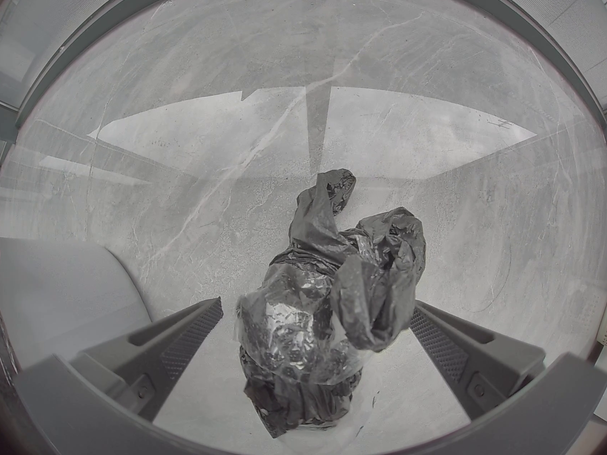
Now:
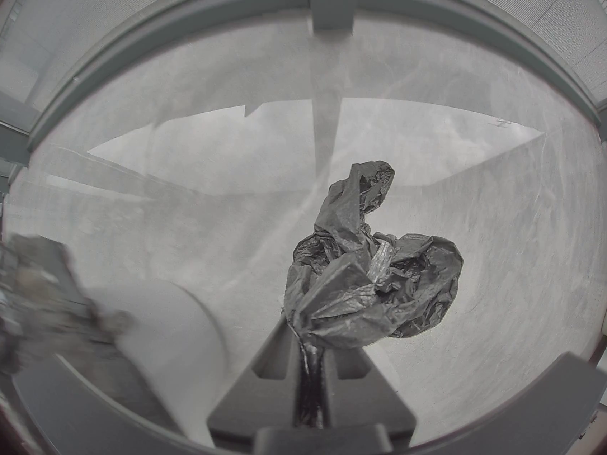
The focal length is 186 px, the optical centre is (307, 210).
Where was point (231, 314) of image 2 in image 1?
[162, 292]
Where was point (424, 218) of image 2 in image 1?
[430, 173]
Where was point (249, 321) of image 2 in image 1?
[183, 303]
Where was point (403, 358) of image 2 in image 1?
[393, 371]
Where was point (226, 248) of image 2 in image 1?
[160, 203]
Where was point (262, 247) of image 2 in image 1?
[200, 201]
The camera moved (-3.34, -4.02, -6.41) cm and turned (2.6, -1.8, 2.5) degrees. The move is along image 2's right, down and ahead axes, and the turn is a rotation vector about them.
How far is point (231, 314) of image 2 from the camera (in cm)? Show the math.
Match in image 1: (162, 292)
Lens distortion: too large to triangulate
Depth by eye ≈ 20.2 cm
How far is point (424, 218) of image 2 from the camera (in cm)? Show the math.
Match in image 1: (430, 173)
Lens distortion: too large to triangulate
Depth by eye ≈ 20.3 cm
